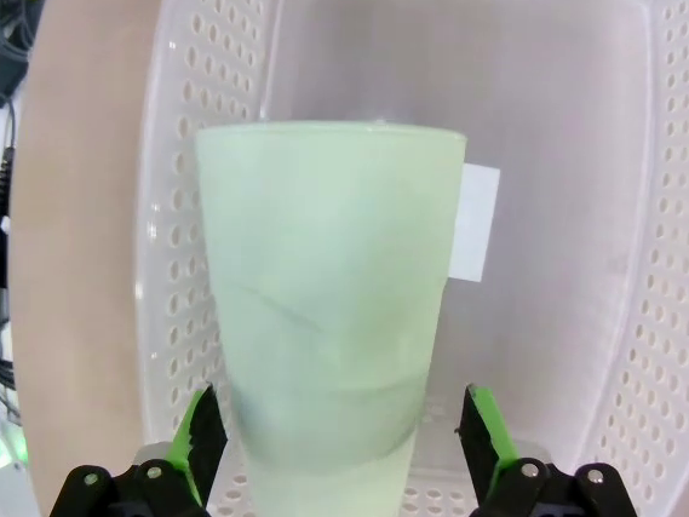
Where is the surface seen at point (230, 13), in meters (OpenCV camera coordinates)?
(-0.043, -0.093, 0.146)

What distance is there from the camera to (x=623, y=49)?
0.583ft

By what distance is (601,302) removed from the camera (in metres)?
0.19

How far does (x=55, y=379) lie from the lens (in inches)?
8.99

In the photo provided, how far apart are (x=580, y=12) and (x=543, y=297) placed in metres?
0.15

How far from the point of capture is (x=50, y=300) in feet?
0.73

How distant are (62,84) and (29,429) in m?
0.23

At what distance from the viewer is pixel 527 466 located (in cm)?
9.1

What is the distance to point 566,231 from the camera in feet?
0.63

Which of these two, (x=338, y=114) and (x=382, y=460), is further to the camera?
(x=338, y=114)

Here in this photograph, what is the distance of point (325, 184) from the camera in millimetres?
93

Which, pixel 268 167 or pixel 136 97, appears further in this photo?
pixel 136 97

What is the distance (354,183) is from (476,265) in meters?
0.12

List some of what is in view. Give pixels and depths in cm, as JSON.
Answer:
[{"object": "cup", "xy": [325, 304], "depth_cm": 10.5}, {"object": "white label", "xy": [476, 225], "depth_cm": 19.6}]

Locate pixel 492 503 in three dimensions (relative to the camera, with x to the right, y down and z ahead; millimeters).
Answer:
(32, 52, 81)

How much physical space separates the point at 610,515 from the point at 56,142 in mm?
293

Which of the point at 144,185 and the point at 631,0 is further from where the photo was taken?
the point at 631,0

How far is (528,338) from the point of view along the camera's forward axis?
19.8cm
